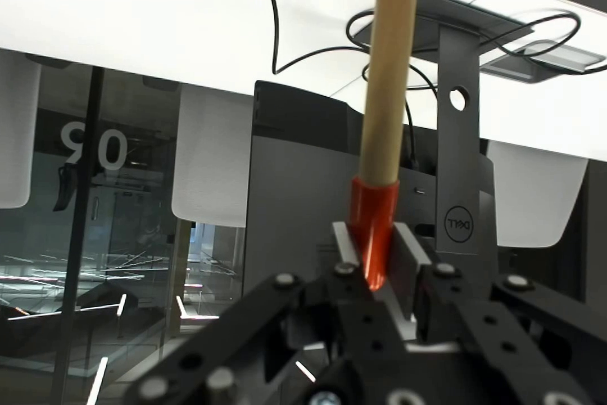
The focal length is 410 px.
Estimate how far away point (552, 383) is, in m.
0.08
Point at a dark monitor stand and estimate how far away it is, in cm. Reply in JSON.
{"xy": [458, 168], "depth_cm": 63.0}
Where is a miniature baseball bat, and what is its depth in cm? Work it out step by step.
Pixel: (383, 135)
Edges: (360, 142), (401, 146)
Size in the image = sqrt((401 - 360)**2 + (146 - 142)**2) = 41 px
Actual size ~ 1.5 cm
Distance from the camera = focal length * actual size / size in the image = 410 * 1.5 / 41 = 15.0 cm
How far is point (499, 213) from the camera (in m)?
1.52
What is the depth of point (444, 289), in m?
0.12
